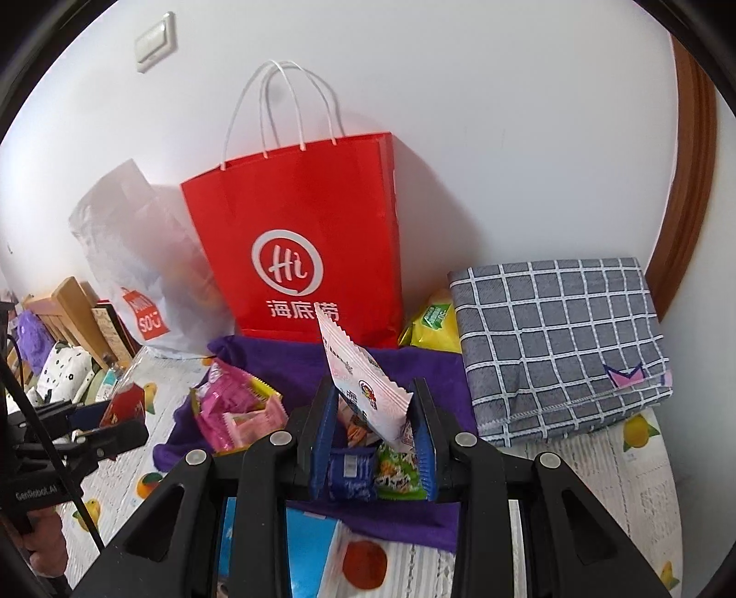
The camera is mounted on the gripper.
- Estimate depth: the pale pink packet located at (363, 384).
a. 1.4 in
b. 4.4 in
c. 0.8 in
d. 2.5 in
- b
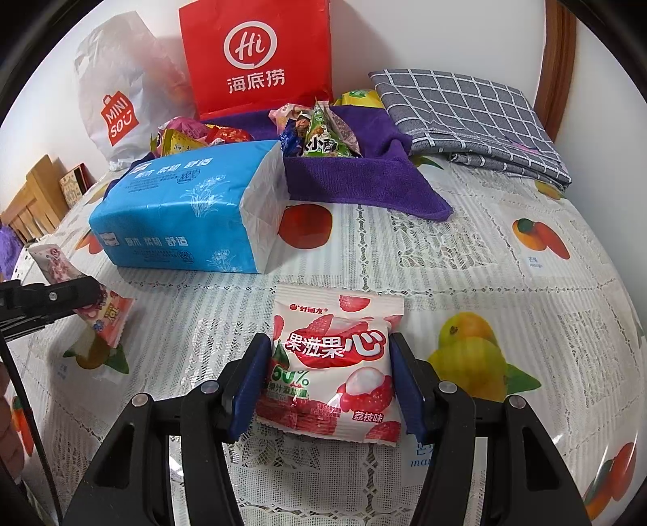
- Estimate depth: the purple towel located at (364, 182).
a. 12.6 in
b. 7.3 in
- b
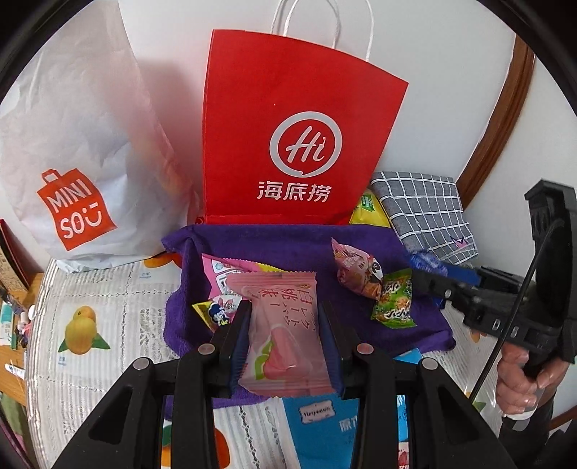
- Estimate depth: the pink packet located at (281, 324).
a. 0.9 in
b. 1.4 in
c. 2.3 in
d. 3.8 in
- d
